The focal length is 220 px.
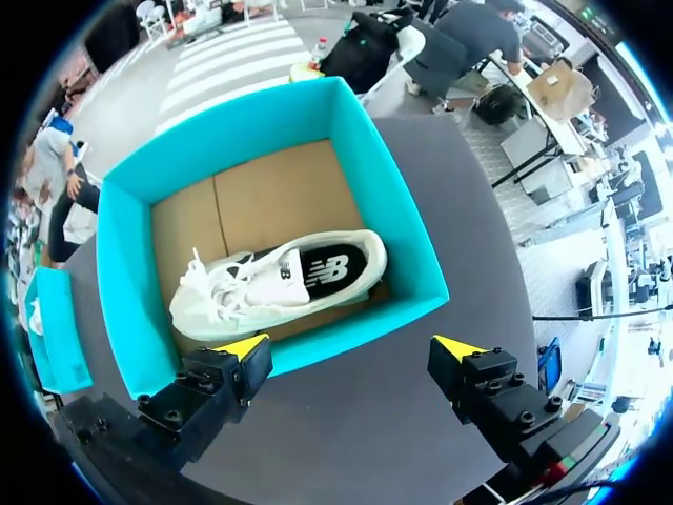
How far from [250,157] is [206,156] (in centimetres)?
7.7

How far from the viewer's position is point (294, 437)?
262 mm

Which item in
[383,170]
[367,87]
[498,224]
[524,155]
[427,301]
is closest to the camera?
[427,301]

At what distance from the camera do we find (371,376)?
29.9 cm

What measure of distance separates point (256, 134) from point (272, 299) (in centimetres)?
23.7

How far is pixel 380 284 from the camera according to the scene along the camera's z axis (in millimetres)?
319

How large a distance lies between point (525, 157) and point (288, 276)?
2.12 m

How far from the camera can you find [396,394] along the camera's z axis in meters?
0.30

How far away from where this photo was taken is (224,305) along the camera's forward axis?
0.20 metres

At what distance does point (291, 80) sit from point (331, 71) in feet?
0.60

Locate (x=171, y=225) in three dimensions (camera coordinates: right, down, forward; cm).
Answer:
(-29.8, -5.5, 27.6)

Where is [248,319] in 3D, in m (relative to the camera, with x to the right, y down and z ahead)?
(-0.103, 0.061, 0.201)

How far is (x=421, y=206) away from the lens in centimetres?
36.4

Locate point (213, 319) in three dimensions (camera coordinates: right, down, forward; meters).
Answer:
(-0.150, 0.066, 0.203)

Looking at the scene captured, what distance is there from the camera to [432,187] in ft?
1.23

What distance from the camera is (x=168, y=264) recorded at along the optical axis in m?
0.27

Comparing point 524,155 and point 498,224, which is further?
point 524,155

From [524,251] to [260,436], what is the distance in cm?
187.1

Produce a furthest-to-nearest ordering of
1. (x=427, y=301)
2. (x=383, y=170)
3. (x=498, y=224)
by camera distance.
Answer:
(x=498, y=224), (x=383, y=170), (x=427, y=301)

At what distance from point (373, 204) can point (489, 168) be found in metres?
1.70

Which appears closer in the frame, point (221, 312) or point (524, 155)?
point (221, 312)

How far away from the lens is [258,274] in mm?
207

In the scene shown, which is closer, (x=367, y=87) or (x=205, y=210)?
(x=205, y=210)
